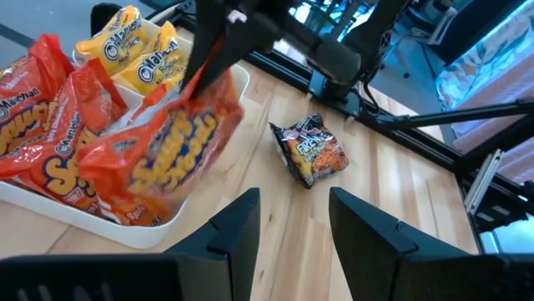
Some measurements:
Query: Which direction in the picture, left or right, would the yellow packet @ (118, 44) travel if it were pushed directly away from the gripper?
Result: left
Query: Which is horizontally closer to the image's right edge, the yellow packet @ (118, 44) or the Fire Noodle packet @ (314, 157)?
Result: the Fire Noodle packet
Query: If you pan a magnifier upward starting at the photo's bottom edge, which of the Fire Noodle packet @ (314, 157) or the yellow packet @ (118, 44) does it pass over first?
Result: the Fire Noodle packet
